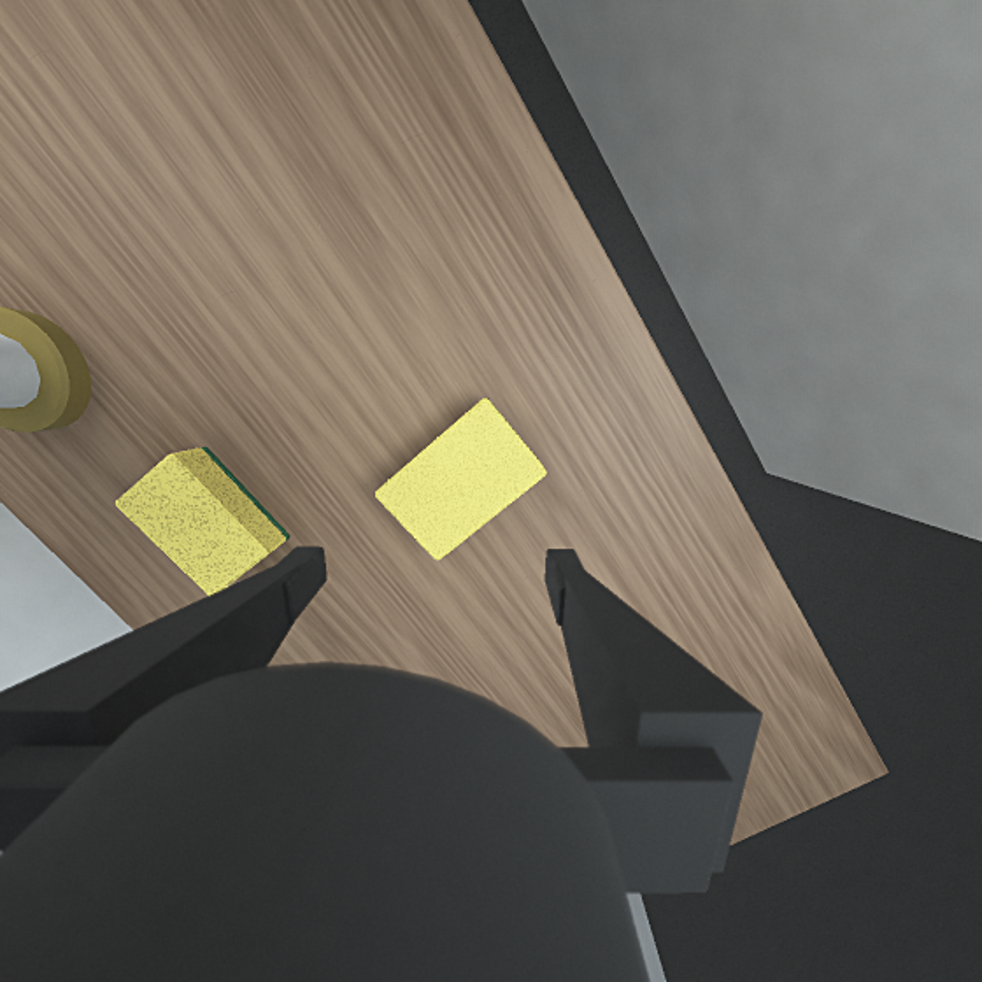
Operator: Horizontal alignment with the sponge located at column 202, row 518 requires moving which way, left or right?
A. right
B. left
Robot: B
Operator: How far apart are the jaw tips and the sponge located at column 462, row 479?
A. 12.7 inches
B. 45.0 inches
C. 6.7 inches
D. 23.9 inches
Robot: C
Operator: how to center the jaws on the spot at column 127, row 418? left or right, up or down, how much
A. left: 10.7 inches and down: 1.1 inches
B. right: 10.7 inches and up: 1.1 inches
C. left: 10.7 inches and up: 1.1 inches
D. right: 10.7 inches and down: 1.1 inches
Robot: C
Operator: what's the side-to-side gap from the fingers to the spot at column 216, row 121
A. right: 6.5 inches
B. left: 6.5 inches
Robot: B
